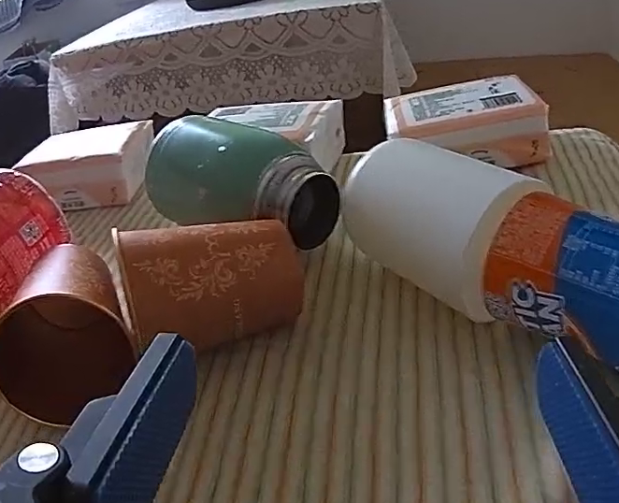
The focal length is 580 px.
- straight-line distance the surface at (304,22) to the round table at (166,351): no round table in this image
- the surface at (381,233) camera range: 28.8 centimeters
